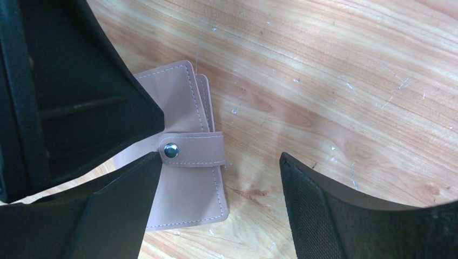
Operator: Sideways adjustment for the card holder near [189, 204] (cm)?
Robot: left: 1.9
